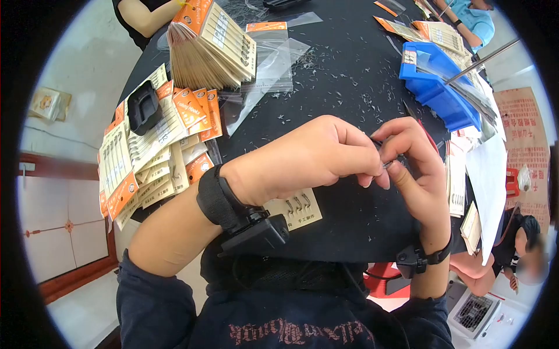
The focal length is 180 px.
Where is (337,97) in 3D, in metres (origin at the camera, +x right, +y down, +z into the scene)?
(0.068, -0.127, 0.229)

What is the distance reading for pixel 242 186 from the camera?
0.464ft

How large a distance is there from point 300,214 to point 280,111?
13.7 centimetres

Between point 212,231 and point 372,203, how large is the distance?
20.4 centimetres

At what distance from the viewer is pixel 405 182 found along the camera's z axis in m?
0.155

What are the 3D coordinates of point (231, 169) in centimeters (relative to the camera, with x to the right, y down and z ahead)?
(-4.8, -1.3, 14.1)

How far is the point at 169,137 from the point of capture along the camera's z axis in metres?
0.176

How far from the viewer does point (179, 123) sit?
0.592 feet

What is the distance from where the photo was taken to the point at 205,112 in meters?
0.188

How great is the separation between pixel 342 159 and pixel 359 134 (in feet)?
0.156

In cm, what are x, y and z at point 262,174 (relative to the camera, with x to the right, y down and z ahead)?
(-2.1, -0.9, 13.7)

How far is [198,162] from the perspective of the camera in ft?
0.699

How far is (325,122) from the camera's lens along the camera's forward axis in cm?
15.3

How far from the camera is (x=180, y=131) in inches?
7.04

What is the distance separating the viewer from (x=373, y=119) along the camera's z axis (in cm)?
23.4
